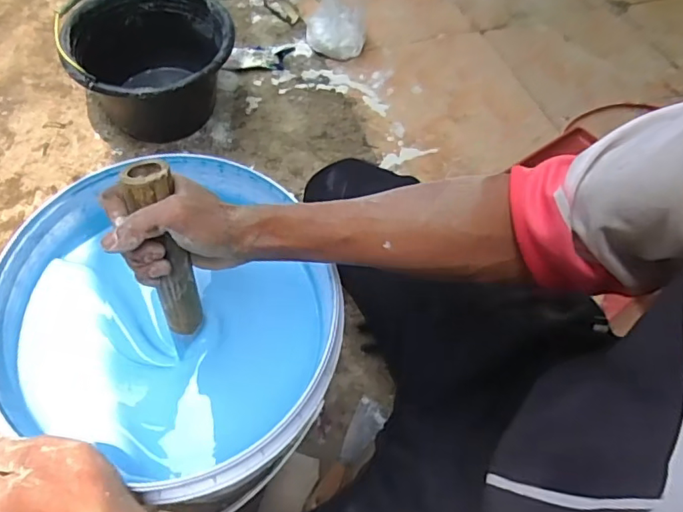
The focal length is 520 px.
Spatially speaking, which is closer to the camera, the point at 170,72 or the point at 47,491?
the point at 47,491

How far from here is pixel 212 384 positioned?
516 millimetres

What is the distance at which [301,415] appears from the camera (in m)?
0.439

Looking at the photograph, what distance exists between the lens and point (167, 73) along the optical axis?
3.476 ft

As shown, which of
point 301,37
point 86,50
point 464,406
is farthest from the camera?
point 301,37

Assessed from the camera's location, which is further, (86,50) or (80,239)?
(86,50)

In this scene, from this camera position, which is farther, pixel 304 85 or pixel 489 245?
pixel 304 85

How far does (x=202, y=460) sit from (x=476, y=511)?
24.0cm

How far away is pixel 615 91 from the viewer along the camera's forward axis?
1.221 metres

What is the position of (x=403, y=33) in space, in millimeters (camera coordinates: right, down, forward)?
(147, -531, 1214)

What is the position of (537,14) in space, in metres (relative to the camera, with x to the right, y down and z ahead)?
(0.500, -0.624, 1.338)

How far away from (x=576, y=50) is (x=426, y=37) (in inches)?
14.52

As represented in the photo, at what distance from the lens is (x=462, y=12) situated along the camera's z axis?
1.315 meters

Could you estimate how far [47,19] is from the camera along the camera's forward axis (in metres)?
1.090

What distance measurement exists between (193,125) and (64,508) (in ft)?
2.647

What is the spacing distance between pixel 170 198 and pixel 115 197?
0.055 meters

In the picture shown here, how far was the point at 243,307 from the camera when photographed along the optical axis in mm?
522

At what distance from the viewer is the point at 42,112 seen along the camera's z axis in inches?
38.52

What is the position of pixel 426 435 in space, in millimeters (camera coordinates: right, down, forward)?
(76, 163, 524)

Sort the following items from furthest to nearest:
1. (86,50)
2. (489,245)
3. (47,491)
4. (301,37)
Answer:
(301,37) > (86,50) > (489,245) > (47,491)

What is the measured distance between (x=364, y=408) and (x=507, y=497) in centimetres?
39.4

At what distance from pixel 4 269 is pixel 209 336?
196 mm

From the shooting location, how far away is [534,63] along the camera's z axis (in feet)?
4.065
